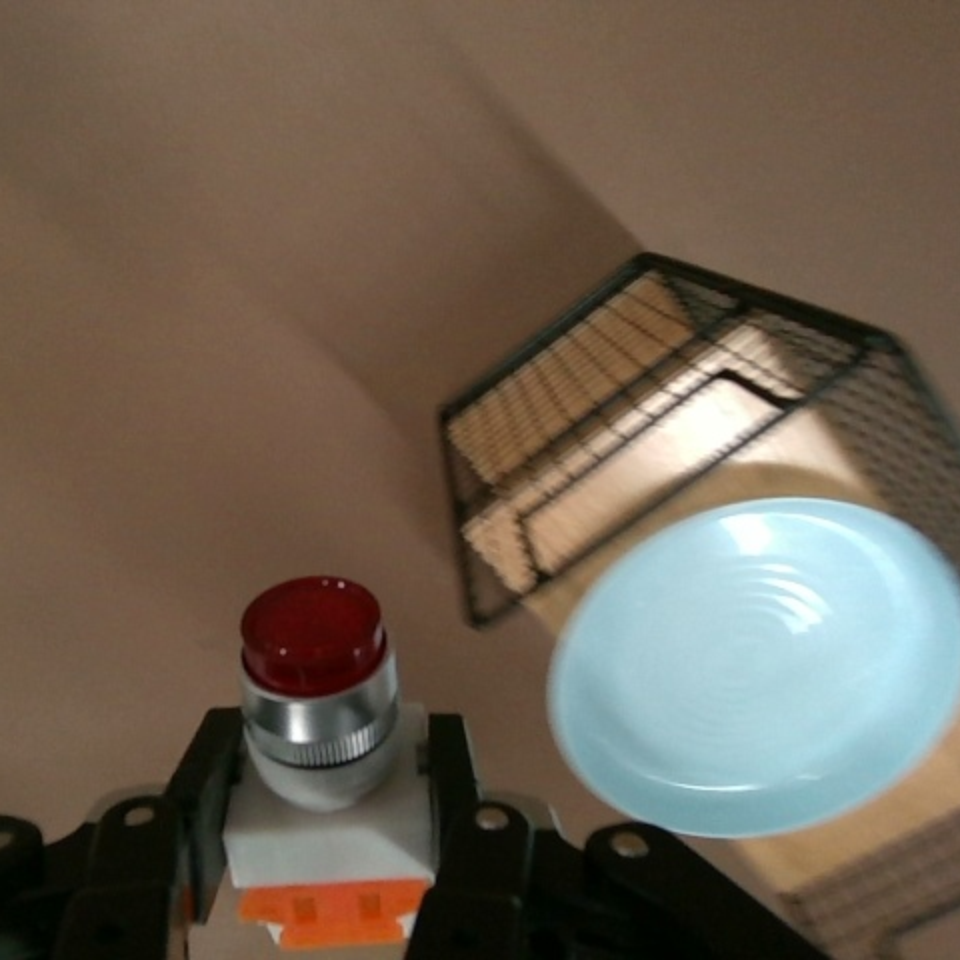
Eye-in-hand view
How far away does the red button sit from the point where this was shot? Answer in a sentence.
=> The red button sits 4.8 inches from the camera.
How wide is the red button, for grasping purposes? Answer in a sentence.
=> The true width of the red button is 0.9 inches.
i need the depth for the plate at (765,665)
Answer in a sentence.
=> The plate at (765,665) is at a depth of 14.6 inches.
